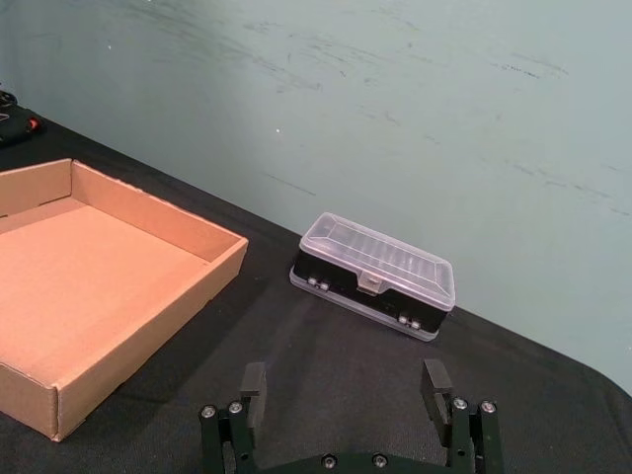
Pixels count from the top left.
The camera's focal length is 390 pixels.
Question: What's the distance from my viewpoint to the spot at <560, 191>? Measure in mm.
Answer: 605

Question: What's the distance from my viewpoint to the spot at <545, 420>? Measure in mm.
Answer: 337

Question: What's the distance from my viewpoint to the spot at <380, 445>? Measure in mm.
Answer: 258

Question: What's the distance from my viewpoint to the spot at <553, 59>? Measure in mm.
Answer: 552

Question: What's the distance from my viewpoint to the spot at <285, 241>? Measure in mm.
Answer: 457

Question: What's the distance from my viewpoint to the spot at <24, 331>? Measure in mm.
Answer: 244

